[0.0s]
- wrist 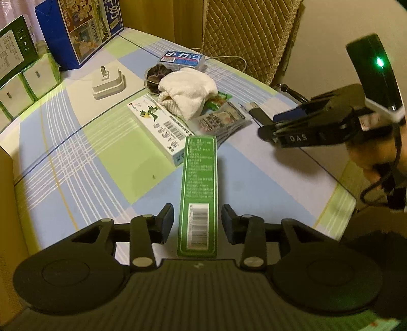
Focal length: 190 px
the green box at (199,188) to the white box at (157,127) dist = 12cm
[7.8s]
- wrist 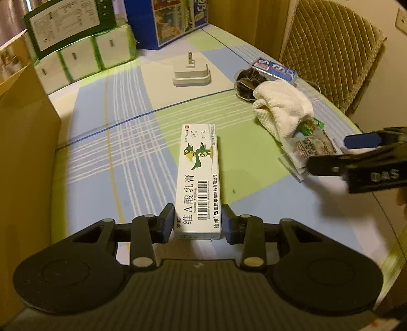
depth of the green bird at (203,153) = 18cm
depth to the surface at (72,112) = 29cm
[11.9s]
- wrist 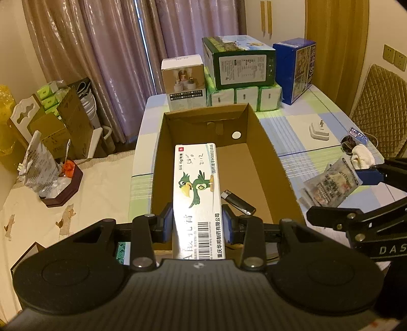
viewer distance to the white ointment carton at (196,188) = 15cm
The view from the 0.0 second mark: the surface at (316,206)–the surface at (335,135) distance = 11cm
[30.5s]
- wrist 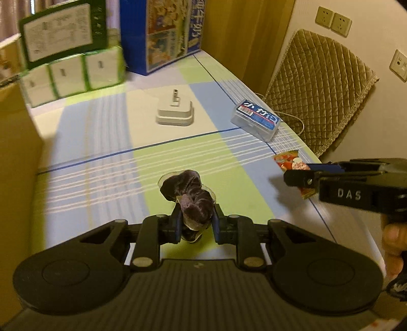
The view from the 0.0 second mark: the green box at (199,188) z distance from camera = 15cm
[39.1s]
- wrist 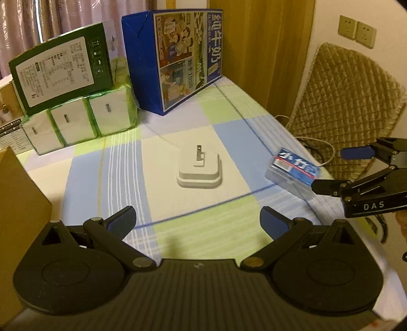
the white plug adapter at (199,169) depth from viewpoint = 26cm
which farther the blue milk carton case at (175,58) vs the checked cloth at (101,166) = the blue milk carton case
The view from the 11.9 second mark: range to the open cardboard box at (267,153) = 36cm
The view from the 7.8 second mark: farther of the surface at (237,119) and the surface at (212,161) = the surface at (237,119)
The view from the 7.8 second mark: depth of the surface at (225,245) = 16cm
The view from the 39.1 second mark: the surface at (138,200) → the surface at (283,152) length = 23cm
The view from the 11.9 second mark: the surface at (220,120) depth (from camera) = 47cm
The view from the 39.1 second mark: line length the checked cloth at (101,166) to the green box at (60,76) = 18cm
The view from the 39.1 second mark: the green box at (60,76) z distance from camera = 25cm
